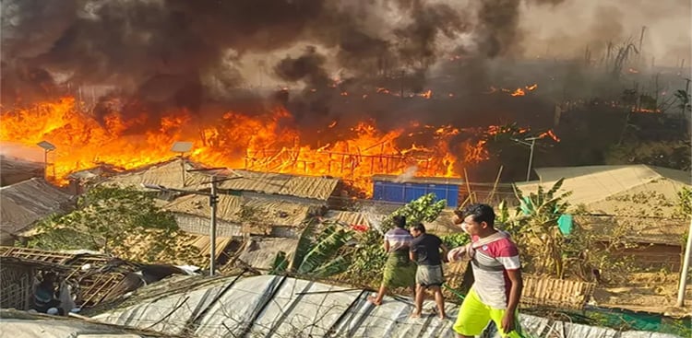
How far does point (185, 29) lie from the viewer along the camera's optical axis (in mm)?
29625

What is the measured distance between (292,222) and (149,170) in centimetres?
882

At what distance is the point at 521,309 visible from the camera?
17.5 ft

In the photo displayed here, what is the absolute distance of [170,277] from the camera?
22.0 ft

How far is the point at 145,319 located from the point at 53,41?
28.6 metres

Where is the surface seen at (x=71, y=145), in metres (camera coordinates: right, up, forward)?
(-14.06, 1.23, 29.92)

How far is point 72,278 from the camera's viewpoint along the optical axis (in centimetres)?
738

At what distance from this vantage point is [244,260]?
13.7 m

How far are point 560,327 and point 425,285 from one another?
117 centimetres

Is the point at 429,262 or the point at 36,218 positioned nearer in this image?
the point at 429,262

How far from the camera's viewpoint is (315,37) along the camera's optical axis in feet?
98.8

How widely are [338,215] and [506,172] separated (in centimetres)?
1031

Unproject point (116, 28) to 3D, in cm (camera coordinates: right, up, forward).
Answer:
(-1175, 723, 2992)

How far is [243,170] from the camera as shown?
24.0m

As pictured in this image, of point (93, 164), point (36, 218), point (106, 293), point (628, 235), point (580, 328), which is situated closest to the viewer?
point (580, 328)

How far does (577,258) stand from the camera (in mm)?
12320

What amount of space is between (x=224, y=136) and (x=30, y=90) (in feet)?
34.1

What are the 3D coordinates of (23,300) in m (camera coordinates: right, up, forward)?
(-4.09, -1.67, 7.41)

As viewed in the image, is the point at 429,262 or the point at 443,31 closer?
the point at 429,262

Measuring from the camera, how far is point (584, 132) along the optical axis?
29.0m

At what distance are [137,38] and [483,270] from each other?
1155 inches

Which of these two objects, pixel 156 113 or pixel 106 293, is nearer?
pixel 106 293

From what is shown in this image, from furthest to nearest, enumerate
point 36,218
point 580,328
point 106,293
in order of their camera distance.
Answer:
point 36,218 > point 106,293 > point 580,328
